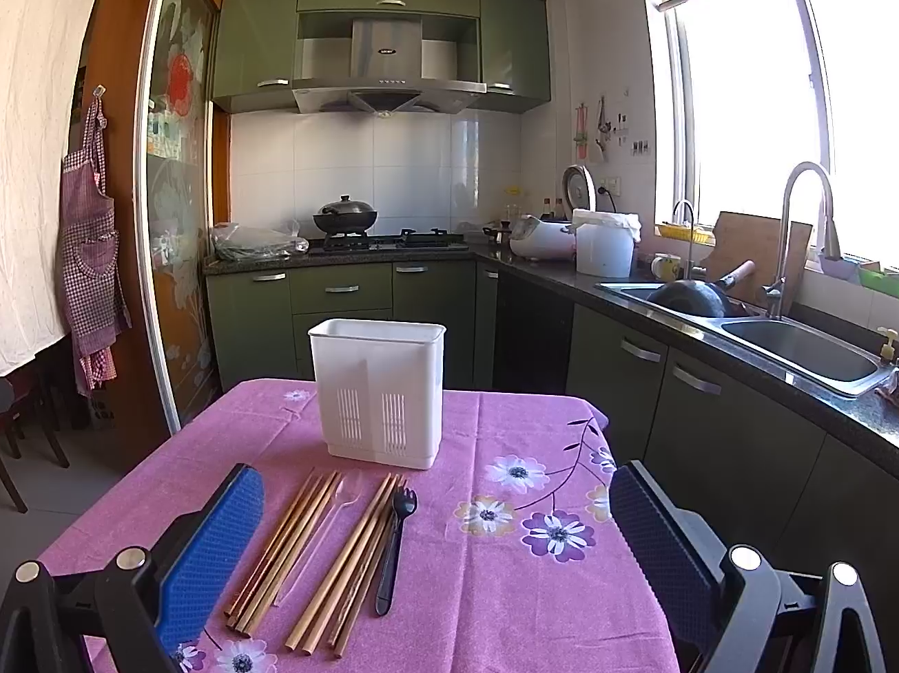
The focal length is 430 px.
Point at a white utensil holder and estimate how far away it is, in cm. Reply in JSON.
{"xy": [377, 402], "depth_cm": 45.7}
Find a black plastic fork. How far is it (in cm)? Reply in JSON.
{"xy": [394, 546], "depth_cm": 35.8}
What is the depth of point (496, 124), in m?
2.290
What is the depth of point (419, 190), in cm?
233.4
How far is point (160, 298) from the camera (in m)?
1.300
